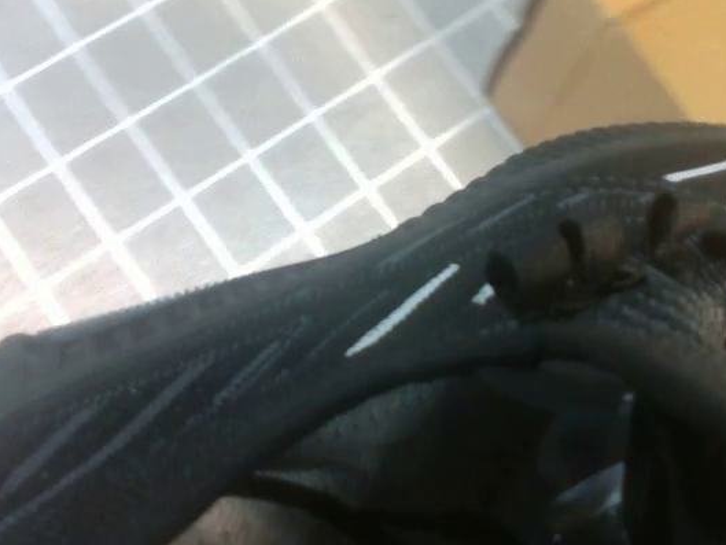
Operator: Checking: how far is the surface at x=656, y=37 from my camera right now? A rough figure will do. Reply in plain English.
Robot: 0.42 metres, roughly.
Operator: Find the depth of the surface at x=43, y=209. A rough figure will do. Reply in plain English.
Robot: I'd estimate 0.41 metres.
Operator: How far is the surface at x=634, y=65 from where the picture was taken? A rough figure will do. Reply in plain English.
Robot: Estimated at 0.32 metres.
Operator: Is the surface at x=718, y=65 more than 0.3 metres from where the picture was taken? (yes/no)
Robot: Yes.
